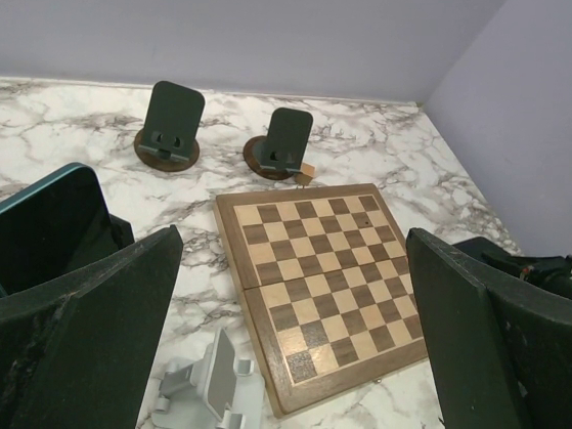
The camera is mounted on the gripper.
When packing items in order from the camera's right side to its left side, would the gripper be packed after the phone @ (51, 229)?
no
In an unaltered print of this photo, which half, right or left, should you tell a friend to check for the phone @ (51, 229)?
left
